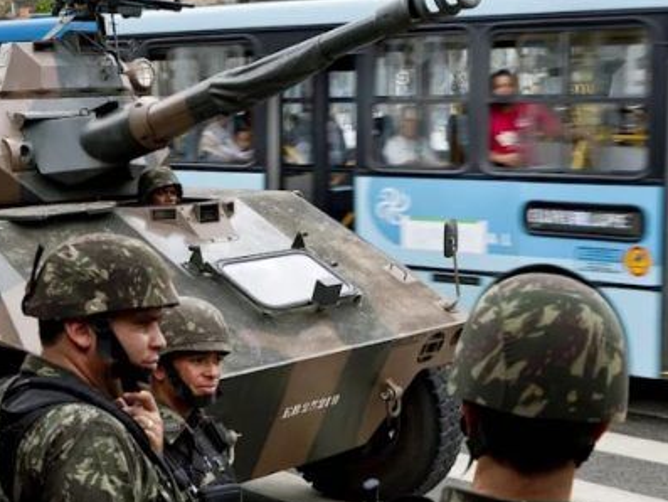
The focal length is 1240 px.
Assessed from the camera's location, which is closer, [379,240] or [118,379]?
[118,379]

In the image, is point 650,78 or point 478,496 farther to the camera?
point 650,78

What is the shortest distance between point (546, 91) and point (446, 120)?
86 cm

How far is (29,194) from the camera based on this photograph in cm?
666

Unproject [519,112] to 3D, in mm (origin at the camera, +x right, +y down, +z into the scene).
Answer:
(1314, -986, 8784)

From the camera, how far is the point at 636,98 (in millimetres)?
8204

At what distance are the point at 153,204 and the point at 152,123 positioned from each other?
1.35ft

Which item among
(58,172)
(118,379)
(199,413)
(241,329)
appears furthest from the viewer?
(58,172)

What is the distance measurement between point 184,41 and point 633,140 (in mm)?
4431

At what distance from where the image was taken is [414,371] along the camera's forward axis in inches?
237

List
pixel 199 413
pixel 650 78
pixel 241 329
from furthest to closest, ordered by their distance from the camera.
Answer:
1. pixel 650 78
2. pixel 241 329
3. pixel 199 413

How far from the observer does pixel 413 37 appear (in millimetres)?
9366

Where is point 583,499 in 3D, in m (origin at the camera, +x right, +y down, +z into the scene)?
(1.35, 1.34, 6.70)

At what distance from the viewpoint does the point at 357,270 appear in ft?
20.5

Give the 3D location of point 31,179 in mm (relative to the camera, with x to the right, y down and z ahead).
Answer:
(-1613, -381, 6687)

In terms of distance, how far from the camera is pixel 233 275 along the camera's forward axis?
5.67 m

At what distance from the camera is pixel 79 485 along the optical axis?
247cm

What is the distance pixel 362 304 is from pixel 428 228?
335 cm

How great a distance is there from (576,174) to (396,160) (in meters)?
1.57

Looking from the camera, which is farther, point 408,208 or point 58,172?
point 408,208

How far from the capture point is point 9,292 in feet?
16.8

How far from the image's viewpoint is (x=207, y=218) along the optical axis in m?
6.04

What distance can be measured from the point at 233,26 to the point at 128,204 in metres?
4.31
